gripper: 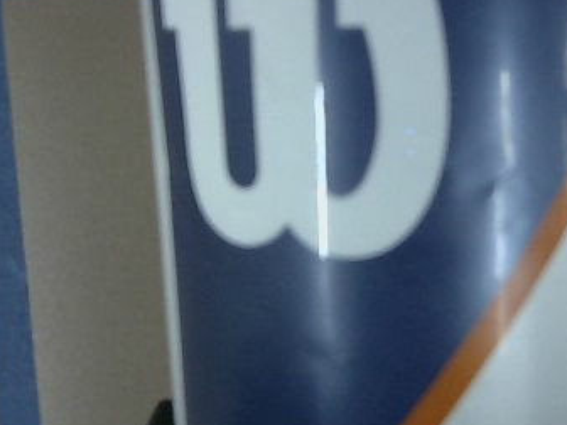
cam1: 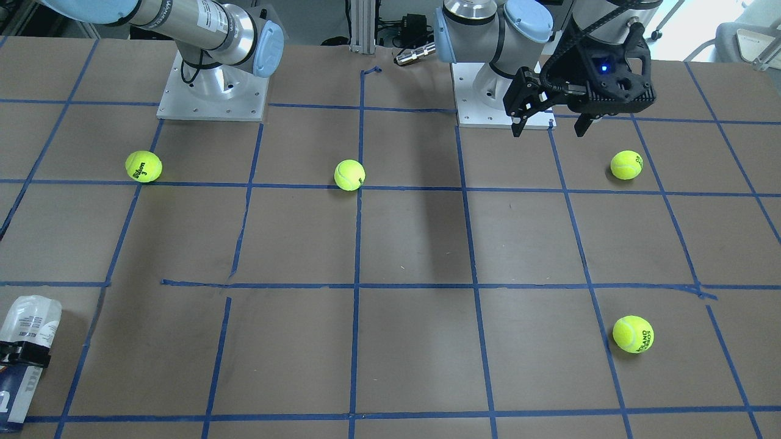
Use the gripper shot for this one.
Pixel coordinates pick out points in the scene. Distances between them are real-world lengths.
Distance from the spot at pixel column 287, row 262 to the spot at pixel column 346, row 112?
2 centimetres
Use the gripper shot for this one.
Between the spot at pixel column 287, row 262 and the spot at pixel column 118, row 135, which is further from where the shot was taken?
the spot at pixel column 118, row 135
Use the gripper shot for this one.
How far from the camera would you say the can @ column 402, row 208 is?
8 centimetres
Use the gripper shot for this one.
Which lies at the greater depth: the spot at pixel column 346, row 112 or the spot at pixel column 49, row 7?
the spot at pixel column 49, row 7
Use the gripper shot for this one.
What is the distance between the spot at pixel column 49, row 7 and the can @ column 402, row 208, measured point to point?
10 centimetres
